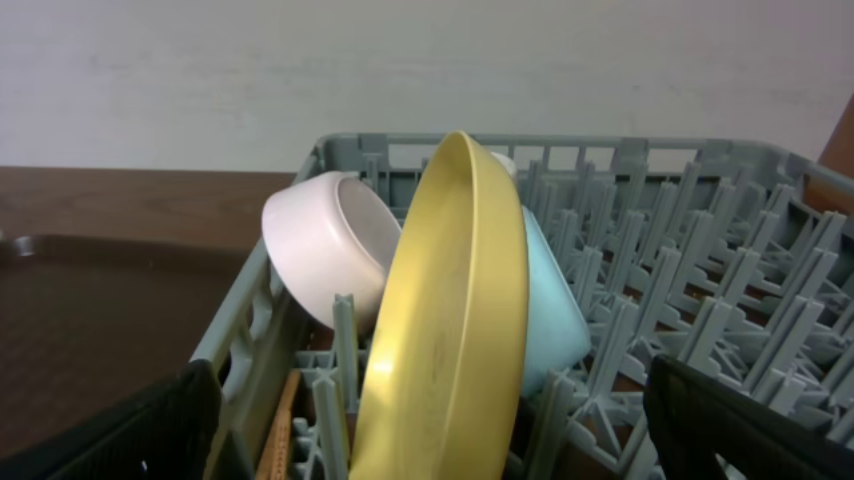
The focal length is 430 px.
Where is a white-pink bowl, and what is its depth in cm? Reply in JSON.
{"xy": [330, 227], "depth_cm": 26.6}
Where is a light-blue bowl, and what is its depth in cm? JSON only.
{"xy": [558, 334], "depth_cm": 22.3}
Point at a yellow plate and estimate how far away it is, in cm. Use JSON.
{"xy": [463, 398], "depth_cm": 9.6}
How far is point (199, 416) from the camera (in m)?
0.089
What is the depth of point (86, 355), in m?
0.319
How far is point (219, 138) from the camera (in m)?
0.600
